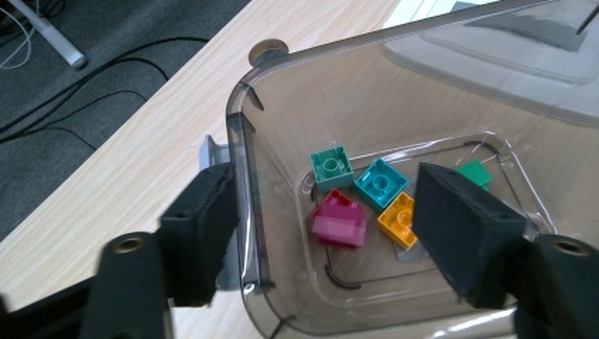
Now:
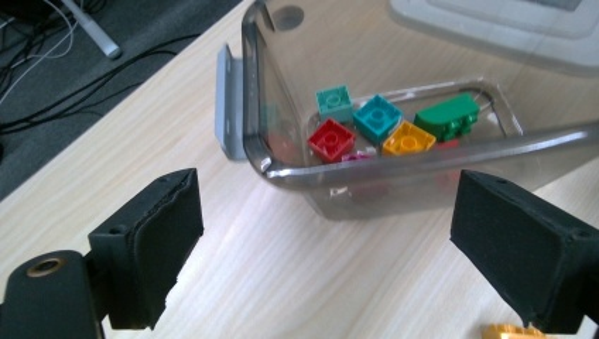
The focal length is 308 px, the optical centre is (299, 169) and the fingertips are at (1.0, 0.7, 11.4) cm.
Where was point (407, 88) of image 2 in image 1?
[408, 143]
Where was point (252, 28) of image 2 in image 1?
[237, 118]
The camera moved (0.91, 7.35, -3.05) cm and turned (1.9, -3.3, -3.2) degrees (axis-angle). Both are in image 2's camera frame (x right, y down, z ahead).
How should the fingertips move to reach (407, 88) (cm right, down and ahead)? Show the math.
In image 1: (408, 143)
Lens distortion: small
Corrected for the turn = (408, 143) rotated by (-1.9, 3.3, 3.2) degrees = (429, 160)
Shift in y = 160 − 88 = 72 px
Pixels from centre = 160 − 169 = -9 px
Depth = (focal length × move down − pixels from centre × move ahead) ÷ shift = (308 × 7.35 − (-9) × (-3.05)) ÷ 72 = (2263.8 − 27.45) ÷ 72 = 2236.35 ÷ 72 = 31.1 cm
Right of the camera ≈ 10.9 cm
Down from the camera ≈ -8.3 cm
Offset = (right, down, depth) − fingertips = (10.9, -8.3, 31.1) − (1.0, 0.7, 11.4) = (9.9, -9.0, 19.7) cm
Would the fingertips close on that exact spot? no
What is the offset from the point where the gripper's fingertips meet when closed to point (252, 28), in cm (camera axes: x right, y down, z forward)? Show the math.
In image 1: (237, 118)
Lens distortion: small
Corrected for the turn = (237, 118) rotated by (-1.9, 3.3, 3.2) degrees = (258, 126)
Shift in y = 126 − 28 = 98 px
Pixels from centre = 126 − 169 = -43 px
Depth = (focal length × move down − pixels from centre × move ahead) ÷ shift = (308 × 7.35 − (-43) × (-3.05)) ÷ 98 = (2263.8 − 131.15) ÷ 98 = 2132.65 ÷ 98 = 21.8 cm
Right of the camera = (x − centre x) × depth ÷ focal length = (252 − 299) × 21.8 ÷ 308 = -3.3 cm
Down from the camera = (y − centre y) × depth ÷ focal length = (28 − 169) × 21.8 ÷ 308 = -10.0 cm
Offset = (right, down, depth) − fingertips = (-3.3, -10.0, 21.8) − (1.0, 0.7, 11.4) = (-4.3, -10.7, 10.4) cm
Would the fingertips close on that exact spot? no
